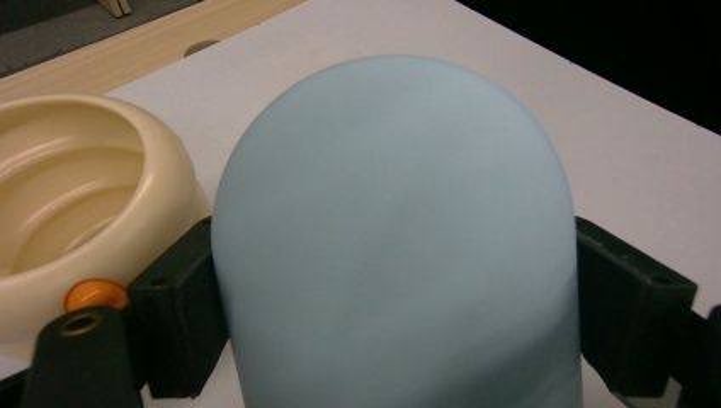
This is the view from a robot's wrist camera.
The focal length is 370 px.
[INFO] the cream bowl at pixel x=75, y=194 depth estimate: 18.7 centimetres
[INFO] the spot at pixel x=187, y=48 depth from viewpoint: 37.1 centimetres
[INFO] the small orange ball at pixel x=96, y=294 observed depth: 11.8 centimetres
[INFO] range offset the spot at pixel x=227, y=128 behind the spot at pixel x=19, y=318: 17.6 centimetres
[INFO] distance to the spot at pixel x=613, y=138 minus distance to the spot at pixel x=158, y=369: 25.9 centimetres
